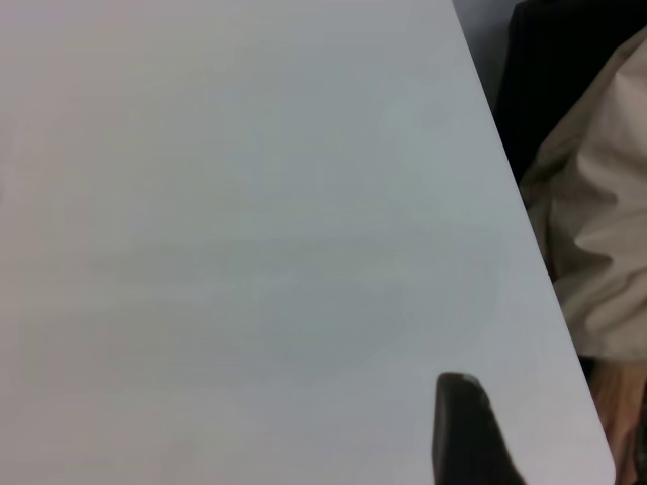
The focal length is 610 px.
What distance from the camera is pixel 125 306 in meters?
0.517

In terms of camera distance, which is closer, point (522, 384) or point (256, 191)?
point (522, 384)

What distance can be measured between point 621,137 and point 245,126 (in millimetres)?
436

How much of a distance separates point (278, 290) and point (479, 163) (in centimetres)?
24.6

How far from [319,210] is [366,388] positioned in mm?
175

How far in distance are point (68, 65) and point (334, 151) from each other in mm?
300

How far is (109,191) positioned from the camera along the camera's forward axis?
577mm

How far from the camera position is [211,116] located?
0.631 m

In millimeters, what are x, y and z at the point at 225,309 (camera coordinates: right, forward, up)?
(-78, 520, -53)

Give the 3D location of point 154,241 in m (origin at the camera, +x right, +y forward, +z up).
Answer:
(-0.146, 0.550, 0.005)

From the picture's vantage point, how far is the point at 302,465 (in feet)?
1.501

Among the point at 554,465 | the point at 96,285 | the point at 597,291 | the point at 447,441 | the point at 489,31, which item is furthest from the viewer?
the point at 489,31

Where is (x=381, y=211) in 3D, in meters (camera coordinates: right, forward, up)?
(0.060, 0.581, 0.034)

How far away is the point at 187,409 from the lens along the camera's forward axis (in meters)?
0.474

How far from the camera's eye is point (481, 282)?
54.7 centimetres

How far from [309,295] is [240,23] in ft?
1.163

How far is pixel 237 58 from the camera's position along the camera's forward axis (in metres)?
0.677

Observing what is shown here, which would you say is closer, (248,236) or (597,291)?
(248,236)

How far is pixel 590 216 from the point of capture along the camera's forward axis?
76.4 centimetres

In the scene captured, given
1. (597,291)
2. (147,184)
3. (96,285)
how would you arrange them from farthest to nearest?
(597,291), (147,184), (96,285)

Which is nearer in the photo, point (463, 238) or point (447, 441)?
point (447, 441)

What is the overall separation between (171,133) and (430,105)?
0.271 m

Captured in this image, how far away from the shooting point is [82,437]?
1.511ft
